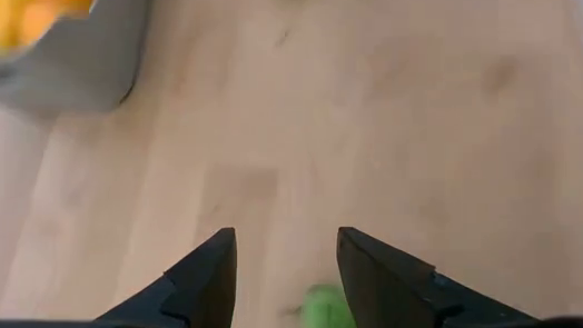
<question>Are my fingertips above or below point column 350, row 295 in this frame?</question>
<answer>above</answer>
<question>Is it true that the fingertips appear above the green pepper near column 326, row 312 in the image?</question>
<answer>yes</answer>
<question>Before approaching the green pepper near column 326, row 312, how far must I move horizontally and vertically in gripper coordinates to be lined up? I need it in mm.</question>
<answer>25 millimeters to the right, 60 millimeters down</answer>
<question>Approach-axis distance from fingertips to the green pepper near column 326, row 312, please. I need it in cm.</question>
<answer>4.5 centimeters</answer>
